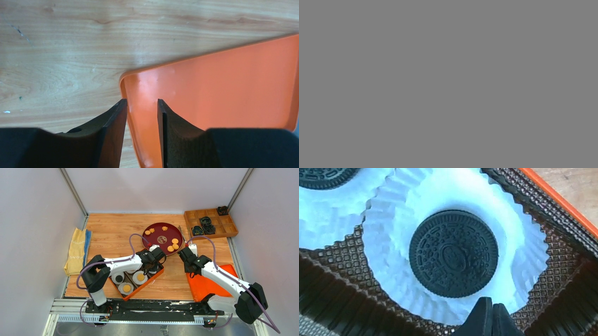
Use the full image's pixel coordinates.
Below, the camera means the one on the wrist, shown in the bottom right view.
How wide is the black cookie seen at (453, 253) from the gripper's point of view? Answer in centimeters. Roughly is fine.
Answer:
Close to 5 centimeters.
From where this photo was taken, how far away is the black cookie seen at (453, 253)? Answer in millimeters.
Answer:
Estimated at 160 millimeters.
